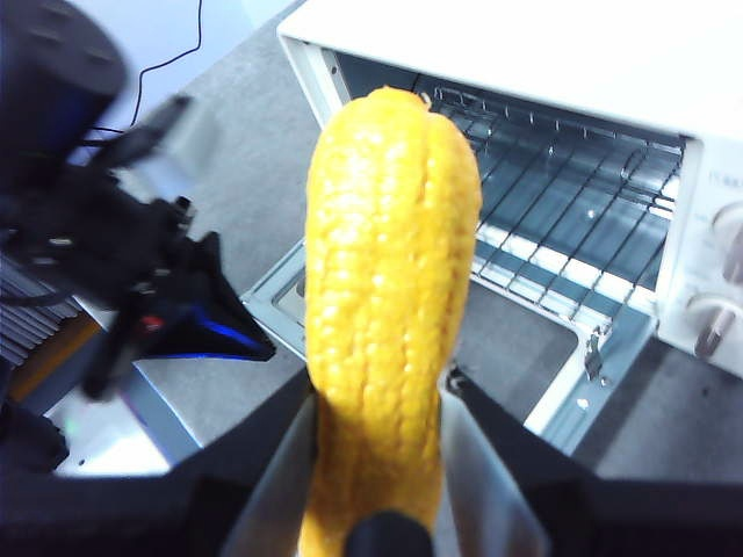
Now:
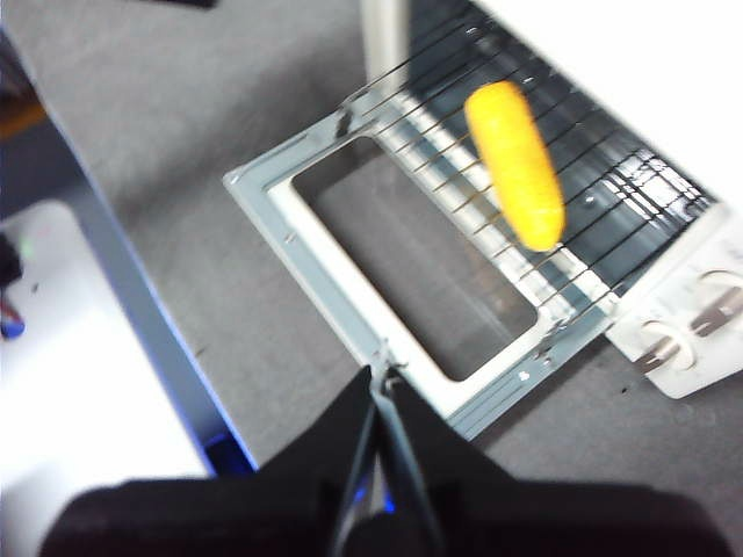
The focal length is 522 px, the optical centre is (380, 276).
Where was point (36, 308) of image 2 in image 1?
hidden
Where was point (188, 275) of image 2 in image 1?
[222, 408]
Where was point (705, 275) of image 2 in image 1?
[715, 220]
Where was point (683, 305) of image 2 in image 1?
[712, 264]
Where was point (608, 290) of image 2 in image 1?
[633, 285]
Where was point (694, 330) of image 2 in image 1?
[731, 278]
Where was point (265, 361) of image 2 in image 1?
hidden
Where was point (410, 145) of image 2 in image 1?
hidden
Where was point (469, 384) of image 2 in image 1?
hidden
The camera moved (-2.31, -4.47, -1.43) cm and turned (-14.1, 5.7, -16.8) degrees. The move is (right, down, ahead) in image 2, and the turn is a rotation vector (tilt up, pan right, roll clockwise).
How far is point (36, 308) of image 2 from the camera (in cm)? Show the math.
Same point in image 1: hidden, so can't triangulate
Depth by eye ≈ 43.8 cm
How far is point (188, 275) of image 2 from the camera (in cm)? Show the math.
Same point in image 1: (222, 408)
Lens distortion: small
Corrected for the turn = (222, 408) rotated by (14.1, -5.7, 16.8) degrees = (154, 222)
Shift in y = 222 - 275 = -53 px
Pixels from centre = 222 - 276 = -54 px
Depth = (focal length * move down - pixels from centre * move ahead) / shift = (522 * (-4.47) - (-54) * (-1.43)) / (-53) = (-2333.34 - 77.22) / (-53) = -2410.56 / (-53) = 45.5 cm
